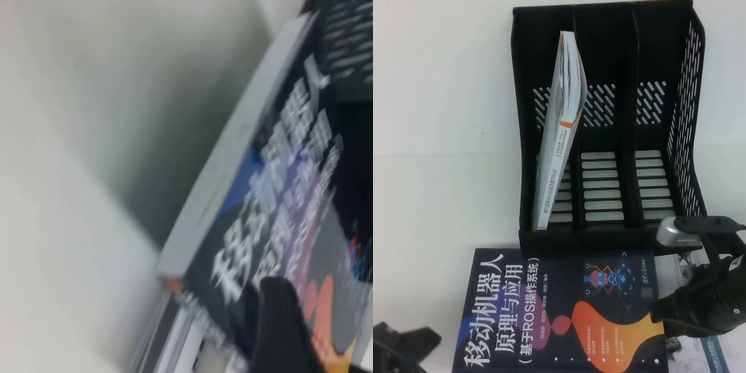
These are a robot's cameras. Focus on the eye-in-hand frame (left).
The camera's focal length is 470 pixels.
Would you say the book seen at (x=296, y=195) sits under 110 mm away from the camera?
no

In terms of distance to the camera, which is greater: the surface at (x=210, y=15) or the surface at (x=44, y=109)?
surface at (x=210, y=15)

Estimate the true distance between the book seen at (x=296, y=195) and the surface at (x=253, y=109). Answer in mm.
57

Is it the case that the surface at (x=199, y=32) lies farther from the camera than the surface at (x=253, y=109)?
yes

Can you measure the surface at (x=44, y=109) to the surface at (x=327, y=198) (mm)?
172

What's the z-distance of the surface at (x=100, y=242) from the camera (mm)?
218

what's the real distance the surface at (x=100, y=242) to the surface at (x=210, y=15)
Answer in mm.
158

